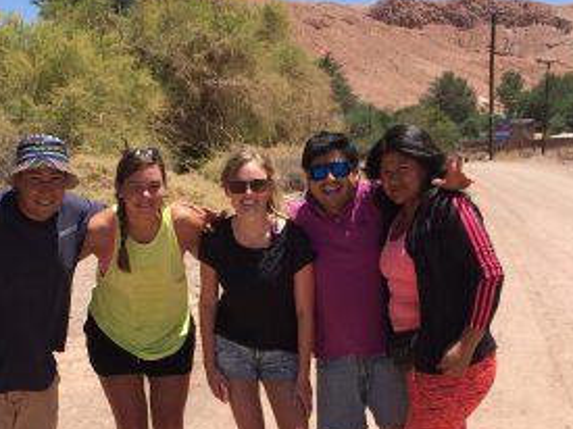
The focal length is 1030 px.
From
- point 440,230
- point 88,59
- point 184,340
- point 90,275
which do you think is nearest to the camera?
point 440,230

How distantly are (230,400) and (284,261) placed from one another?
70 centimetres

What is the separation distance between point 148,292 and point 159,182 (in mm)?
493

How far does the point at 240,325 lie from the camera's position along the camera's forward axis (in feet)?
14.3

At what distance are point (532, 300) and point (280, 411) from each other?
23.2 ft

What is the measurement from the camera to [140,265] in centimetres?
436

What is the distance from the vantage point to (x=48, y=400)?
439cm

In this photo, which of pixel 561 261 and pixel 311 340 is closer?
pixel 311 340

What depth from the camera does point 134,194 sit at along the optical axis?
425 cm

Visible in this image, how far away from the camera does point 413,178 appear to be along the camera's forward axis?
3961 mm

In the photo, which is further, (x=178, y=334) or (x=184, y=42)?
(x=184, y=42)

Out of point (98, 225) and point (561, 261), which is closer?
point (98, 225)

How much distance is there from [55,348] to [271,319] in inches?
37.5

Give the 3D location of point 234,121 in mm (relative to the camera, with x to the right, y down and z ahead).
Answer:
(-1486, -2590, 29450)

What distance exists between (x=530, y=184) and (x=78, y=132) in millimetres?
14371

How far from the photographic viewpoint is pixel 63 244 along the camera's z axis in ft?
14.0

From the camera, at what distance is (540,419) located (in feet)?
21.9

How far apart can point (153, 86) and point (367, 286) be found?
2374 cm

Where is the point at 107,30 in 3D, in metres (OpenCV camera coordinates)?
(-5.23, -5.34, 30.41)

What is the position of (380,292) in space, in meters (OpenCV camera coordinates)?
(0.39, 0.33, 4.32)

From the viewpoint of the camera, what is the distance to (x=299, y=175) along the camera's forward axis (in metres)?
27.1

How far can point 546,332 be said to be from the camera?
9.34m

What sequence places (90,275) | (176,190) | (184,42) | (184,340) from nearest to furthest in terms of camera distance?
(184,340) < (90,275) < (176,190) < (184,42)
